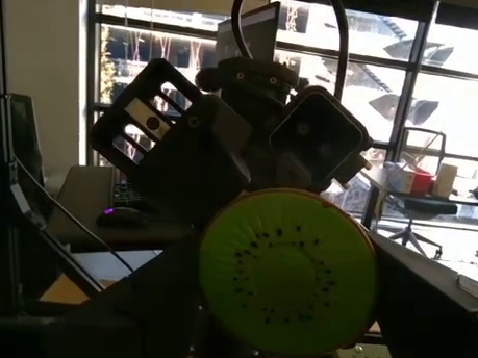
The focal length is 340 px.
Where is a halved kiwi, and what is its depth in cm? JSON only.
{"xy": [287, 275], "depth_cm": 9.2}
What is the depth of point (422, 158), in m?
3.247
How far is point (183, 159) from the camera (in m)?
0.157
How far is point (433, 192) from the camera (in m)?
2.141
